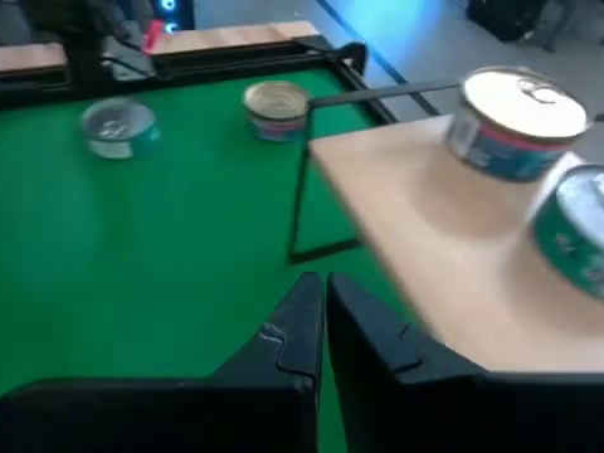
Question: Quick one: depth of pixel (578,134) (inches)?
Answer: 10.2 inches

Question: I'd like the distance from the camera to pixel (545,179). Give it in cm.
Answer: 29.3 centimeters

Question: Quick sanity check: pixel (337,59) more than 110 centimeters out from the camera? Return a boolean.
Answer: False

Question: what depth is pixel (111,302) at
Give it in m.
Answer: 0.358 meters

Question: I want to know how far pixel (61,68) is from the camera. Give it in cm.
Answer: 57.5 centimeters

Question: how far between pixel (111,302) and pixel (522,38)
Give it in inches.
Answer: 134.9 inches

